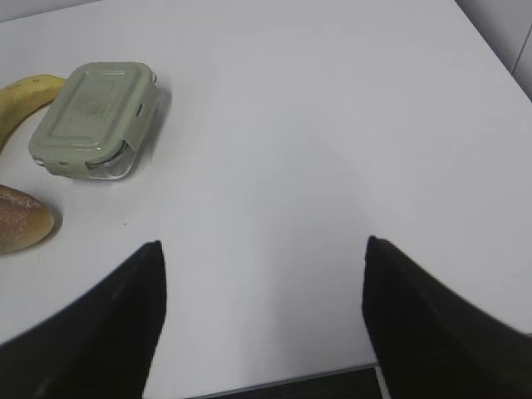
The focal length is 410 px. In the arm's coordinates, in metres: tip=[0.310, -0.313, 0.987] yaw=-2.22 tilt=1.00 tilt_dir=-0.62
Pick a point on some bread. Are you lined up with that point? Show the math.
Bread: pixel (27, 222)
Spot straight below the gripper: (276, 379)
Error right in the image ≈ -0.223 m
Error up in the image ≈ 0.135 m
Image right, in the arm's axes = (cos(yaw), sin(yaw)) = (cos(-2.22), sin(-2.22)) = (-0.605, -0.797)
Image up, in the arm's axes = (-sin(yaw), cos(yaw)) = (0.797, -0.605)
Move = error right · image right + error up · image up = -0.223 · (-0.605, -0.797) + 0.135 · (0.797, -0.605) = (0.243, 0.096) m
Goal = tip + move = (0.310, -0.313) + (0.243, 0.096) = (0.553, -0.217) m
Length of the move = √(0.243² + 0.096²) = 0.261 m
Lined up (within 0.02 m)? 0.261 ≥ 0.02, so no
